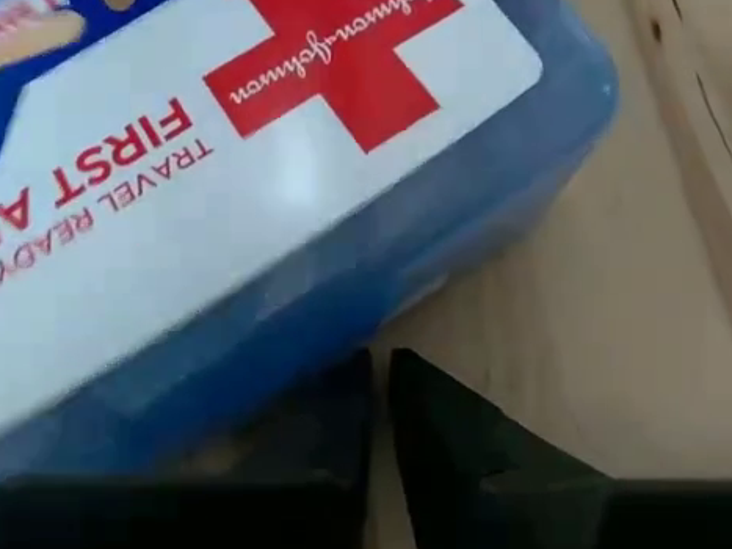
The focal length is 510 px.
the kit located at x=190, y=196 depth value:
8 centimetres.
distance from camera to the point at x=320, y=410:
7 centimetres.
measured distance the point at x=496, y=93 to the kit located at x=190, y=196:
5 centimetres.
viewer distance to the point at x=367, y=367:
9 centimetres.
